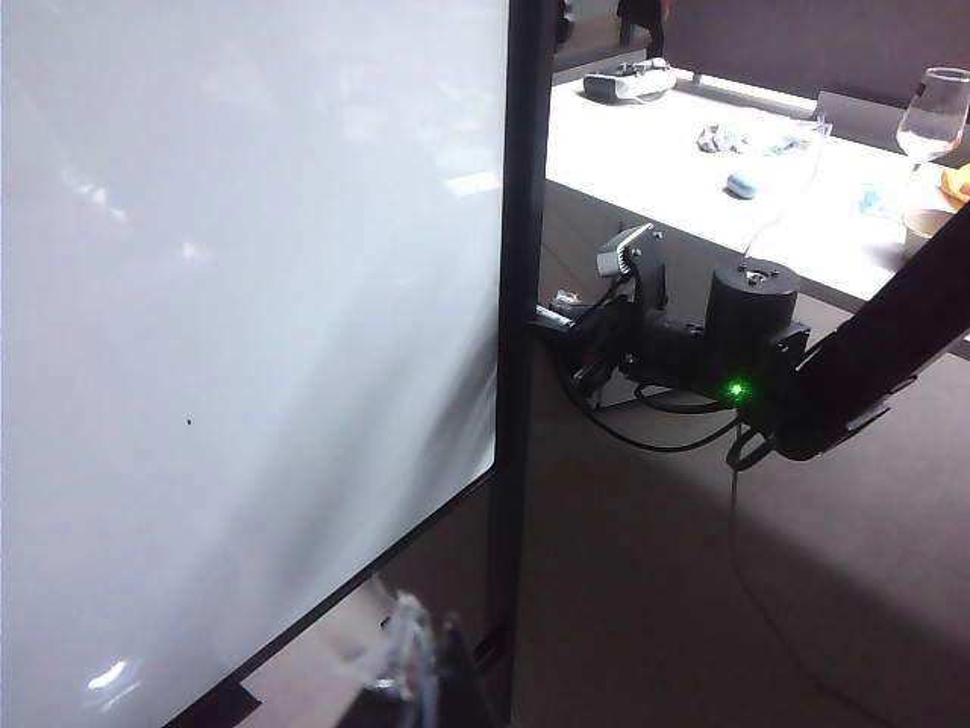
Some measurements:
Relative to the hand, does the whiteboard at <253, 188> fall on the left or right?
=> left
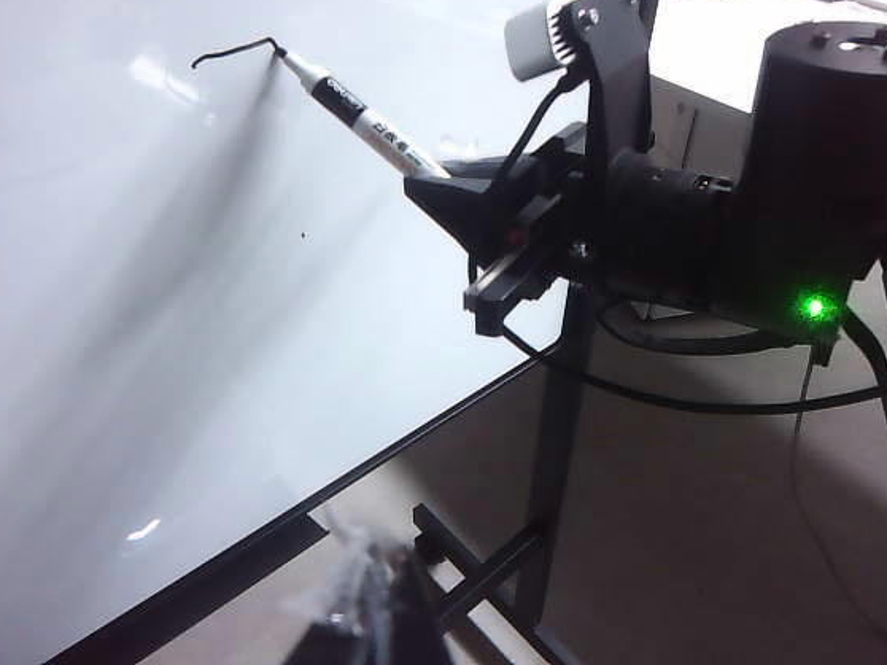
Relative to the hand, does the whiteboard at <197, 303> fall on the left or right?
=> left
